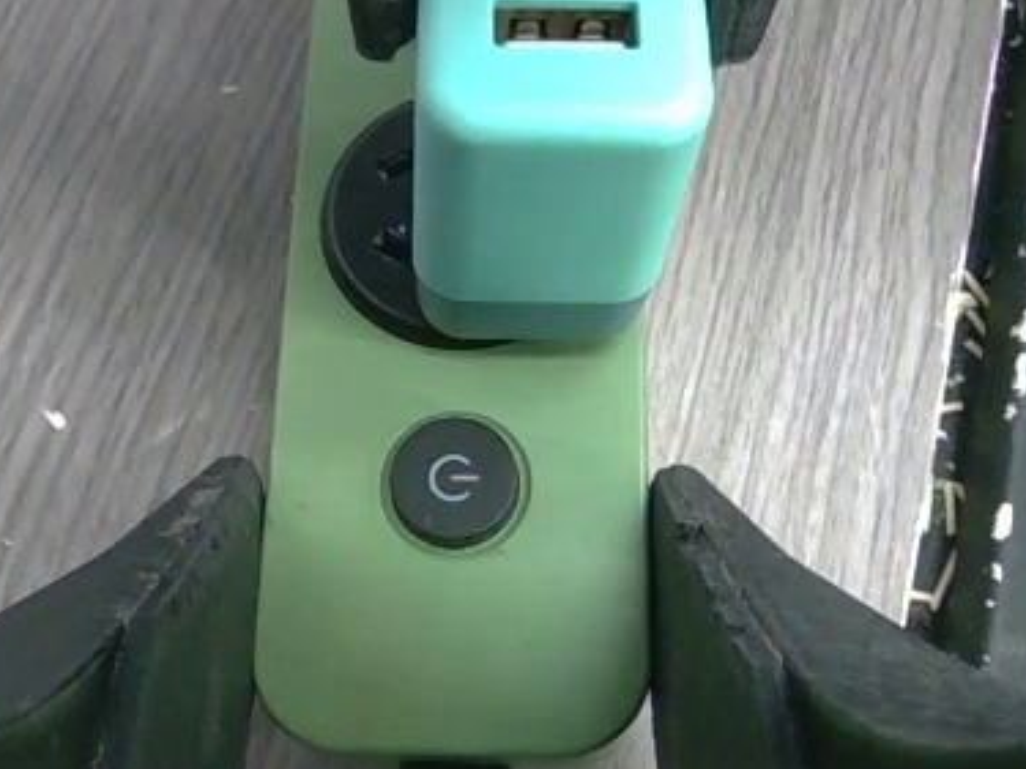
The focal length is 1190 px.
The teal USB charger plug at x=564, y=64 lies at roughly 10.1 cm from the camera.
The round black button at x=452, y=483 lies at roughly 13.5 cm from the camera.
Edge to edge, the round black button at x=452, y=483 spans 1.5 cm.
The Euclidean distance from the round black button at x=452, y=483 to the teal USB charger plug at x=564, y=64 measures 5.3 cm.
